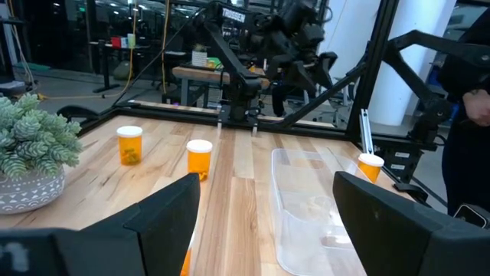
Would the white cap at (197,146) need to move right or left in this photo to end up aligned with the gripper?
Answer:
Right.
hey, quick one: if someone slid the plant at (40,144) over to the white cap at (197,146), would it be getting closer to the camera or farther from it?
Answer:
Farther.
Is the gripper located left or right of the plant at (40,144) in the camera view?
Answer:
Right.
